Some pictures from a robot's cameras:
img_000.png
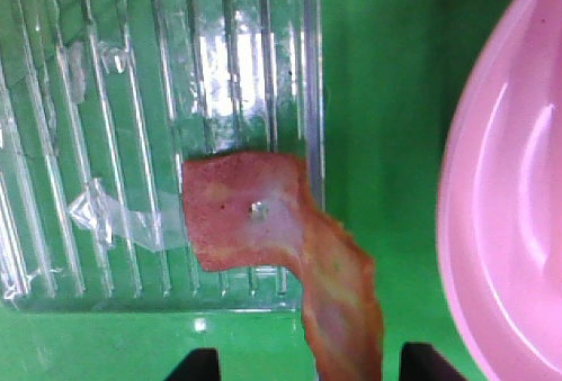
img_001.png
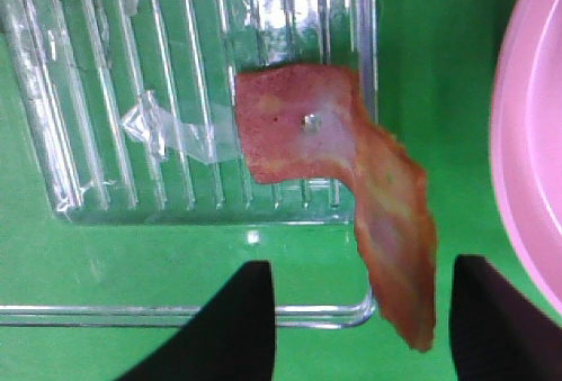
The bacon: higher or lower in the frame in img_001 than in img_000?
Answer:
Higher.
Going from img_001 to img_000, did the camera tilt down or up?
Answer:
Up.
